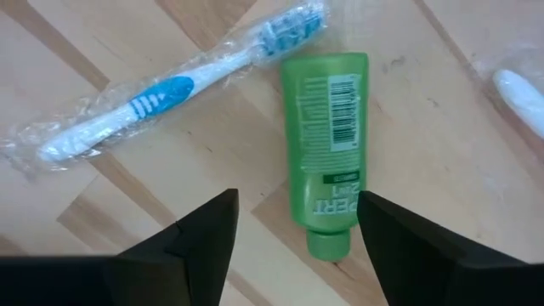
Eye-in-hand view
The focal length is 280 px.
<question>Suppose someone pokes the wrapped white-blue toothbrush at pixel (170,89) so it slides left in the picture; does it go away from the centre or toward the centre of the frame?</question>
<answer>away from the centre</answer>
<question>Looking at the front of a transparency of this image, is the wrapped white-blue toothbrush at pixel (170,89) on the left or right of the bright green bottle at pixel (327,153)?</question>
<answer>left</answer>
